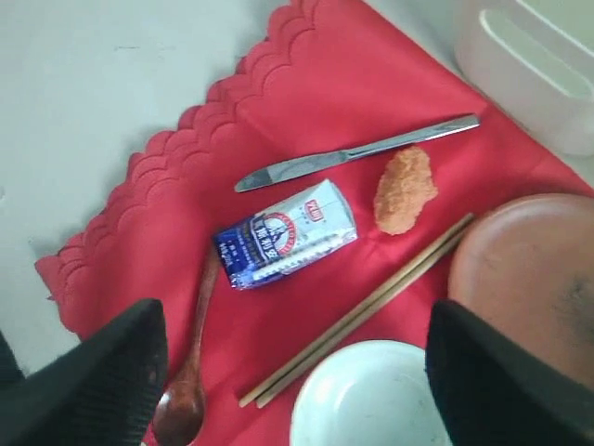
> which way to nudge the arm for the red cloth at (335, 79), left or right
Reply in plain English.
To reach the red cloth, the hand has to go right.
> Give the distance from the end effector fingertips to the round brown plate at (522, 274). Reply in plain English.
The round brown plate is located 27.2 cm from the end effector's fingertips.
> To aim at the red cloth, must I shift up or down in what my camera sees? Reply in plain English.
For pointing at the red cloth, the required shift in the wrist image is up.
> how far ahead along the gripper direction is the red cloth
Reply in plain English.
The red cloth lies ahead of the gripper tips, along the gripper axis, by 30.9 cm.
